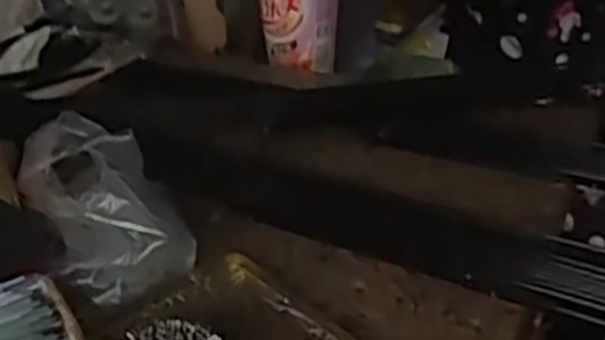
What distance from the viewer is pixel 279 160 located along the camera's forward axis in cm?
55.4

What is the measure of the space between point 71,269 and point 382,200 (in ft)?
0.591

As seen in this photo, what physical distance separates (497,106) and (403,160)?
0.289 ft

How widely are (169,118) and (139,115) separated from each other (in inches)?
1.19

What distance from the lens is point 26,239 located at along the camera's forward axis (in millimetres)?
452

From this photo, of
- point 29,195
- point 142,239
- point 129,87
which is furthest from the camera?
point 129,87

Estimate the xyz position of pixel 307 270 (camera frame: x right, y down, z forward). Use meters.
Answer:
(0.002, 0.053, 0.471)

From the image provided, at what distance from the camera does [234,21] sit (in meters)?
0.837

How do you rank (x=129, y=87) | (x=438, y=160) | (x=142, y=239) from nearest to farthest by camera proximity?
(x=142, y=239) < (x=438, y=160) < (x=129, y=87)

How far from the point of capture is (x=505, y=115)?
0.597 m

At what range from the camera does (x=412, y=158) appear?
0.563 metres

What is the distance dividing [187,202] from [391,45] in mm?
652

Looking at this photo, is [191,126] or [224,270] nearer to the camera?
[224,270]

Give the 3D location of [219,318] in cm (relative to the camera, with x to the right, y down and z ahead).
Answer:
(-4.1, 7.3, 44.6)

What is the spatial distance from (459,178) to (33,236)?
0.251 m

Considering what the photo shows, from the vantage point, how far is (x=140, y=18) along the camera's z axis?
758mm

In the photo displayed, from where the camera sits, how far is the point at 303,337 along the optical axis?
1.396 feet

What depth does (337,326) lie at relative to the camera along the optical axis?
0.424m

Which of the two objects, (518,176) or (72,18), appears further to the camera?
(72,18)

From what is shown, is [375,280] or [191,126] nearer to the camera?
[375,280]

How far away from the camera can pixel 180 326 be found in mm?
411

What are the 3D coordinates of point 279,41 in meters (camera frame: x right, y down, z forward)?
(-0.021, -0.115, 0.790)

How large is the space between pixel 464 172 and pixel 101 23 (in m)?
0.359
